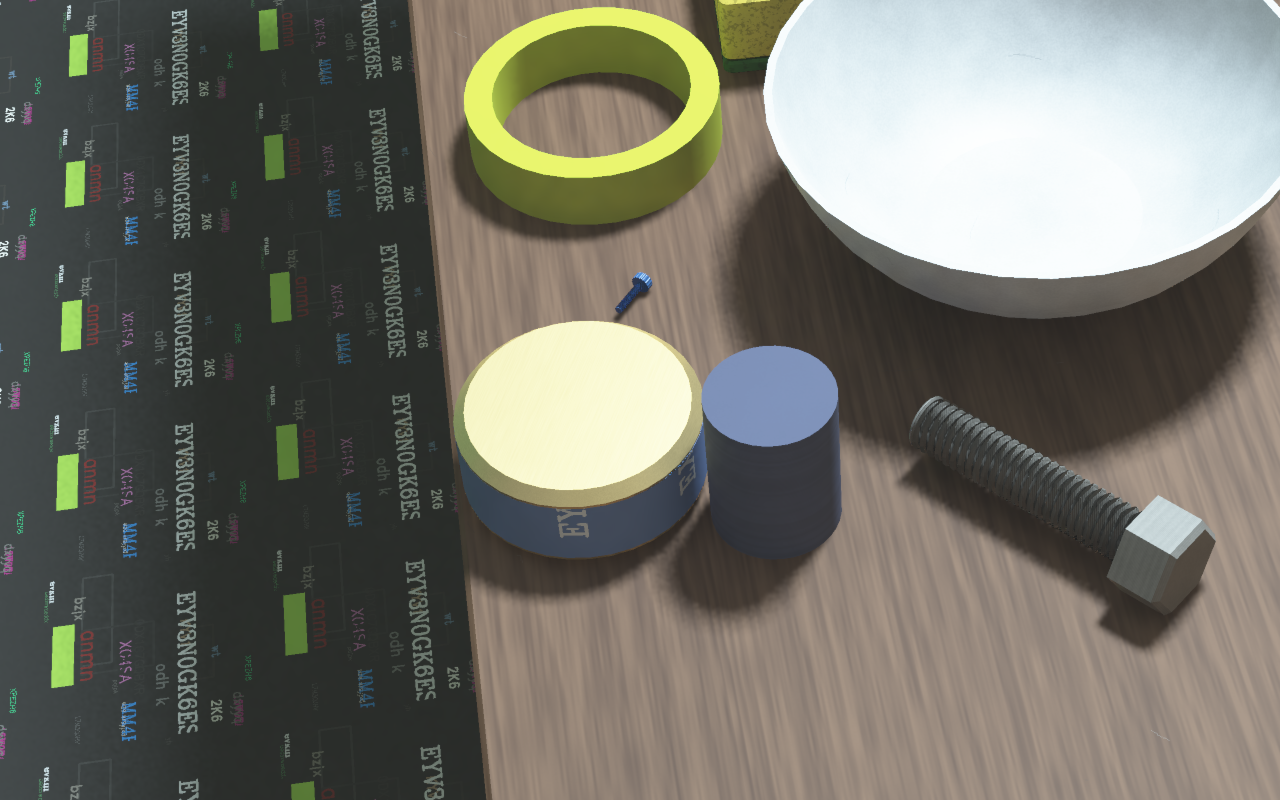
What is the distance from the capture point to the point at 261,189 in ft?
7.07

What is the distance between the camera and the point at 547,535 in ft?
3.10

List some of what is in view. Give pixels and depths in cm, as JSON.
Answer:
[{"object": "bolt", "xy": [639, 285], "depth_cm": 103.5}]

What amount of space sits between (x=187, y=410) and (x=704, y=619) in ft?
3.69

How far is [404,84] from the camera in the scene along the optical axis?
7.300ft

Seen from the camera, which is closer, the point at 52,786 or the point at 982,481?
the point at 982,481

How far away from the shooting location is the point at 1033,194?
1053 millimetres

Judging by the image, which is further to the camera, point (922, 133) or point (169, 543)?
point (169, 543)

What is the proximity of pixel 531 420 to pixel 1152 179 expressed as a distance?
0.26 m

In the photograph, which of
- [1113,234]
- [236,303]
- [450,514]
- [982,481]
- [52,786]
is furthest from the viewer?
[236,303]

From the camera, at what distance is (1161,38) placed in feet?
3.49

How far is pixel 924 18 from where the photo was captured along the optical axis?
3.527 ft

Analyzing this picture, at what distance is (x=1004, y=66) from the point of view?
3.550 ft

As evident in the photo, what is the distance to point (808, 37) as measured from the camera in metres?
1.04

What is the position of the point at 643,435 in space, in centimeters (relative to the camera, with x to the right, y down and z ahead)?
(0.1, 1.2, 94.5)

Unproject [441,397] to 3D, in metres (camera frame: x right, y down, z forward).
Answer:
(-0.139, -0.002, 1.995)

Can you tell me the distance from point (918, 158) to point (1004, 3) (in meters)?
0.07

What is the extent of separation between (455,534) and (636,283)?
35.10 inches
